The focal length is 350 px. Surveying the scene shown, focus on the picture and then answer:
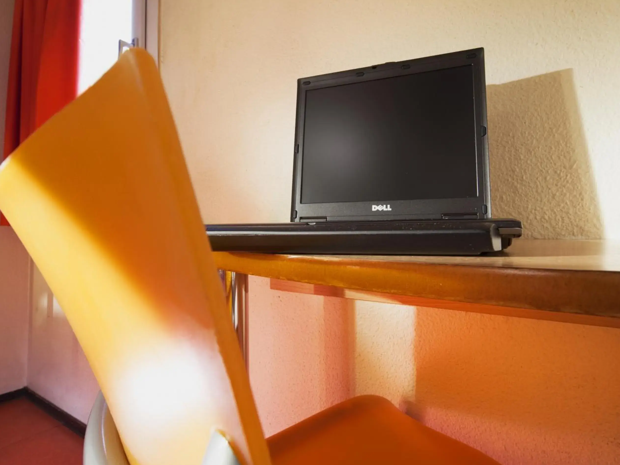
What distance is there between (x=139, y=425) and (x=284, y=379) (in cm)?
84

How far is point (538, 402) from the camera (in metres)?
0.62

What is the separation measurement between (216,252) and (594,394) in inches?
26.2

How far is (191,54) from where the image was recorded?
1.32 meters

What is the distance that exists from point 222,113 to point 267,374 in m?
0.88

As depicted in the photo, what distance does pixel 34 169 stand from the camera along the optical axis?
0.68ft

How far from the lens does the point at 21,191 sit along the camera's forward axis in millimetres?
218

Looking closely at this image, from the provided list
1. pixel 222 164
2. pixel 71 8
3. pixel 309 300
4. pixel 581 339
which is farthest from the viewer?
pixel 71 8

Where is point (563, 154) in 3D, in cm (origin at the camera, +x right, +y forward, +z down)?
(47, 62, -14)

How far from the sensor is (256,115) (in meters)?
1.11

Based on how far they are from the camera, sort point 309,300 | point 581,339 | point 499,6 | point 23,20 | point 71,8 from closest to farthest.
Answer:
point 581,339, point 499,6, point 309,300, point 71,8, point 23,20

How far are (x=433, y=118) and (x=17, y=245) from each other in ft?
7.87

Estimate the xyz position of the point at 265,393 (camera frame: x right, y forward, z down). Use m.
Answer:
(-0.13, 1.07, 0.49)

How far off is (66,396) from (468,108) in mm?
2133

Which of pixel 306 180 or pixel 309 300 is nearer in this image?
pixel 306 180

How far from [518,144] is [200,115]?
1056 mm

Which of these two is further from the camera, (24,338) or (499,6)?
(24,338)

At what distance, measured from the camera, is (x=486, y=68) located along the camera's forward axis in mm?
709

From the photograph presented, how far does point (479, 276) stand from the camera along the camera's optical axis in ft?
0.69

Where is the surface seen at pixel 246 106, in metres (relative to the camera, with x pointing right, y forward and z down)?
(-0.21, 1.14, -0.41)

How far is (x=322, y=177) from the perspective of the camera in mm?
723

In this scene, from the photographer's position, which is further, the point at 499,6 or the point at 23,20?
the point at 23,20

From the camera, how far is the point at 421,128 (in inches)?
24.8
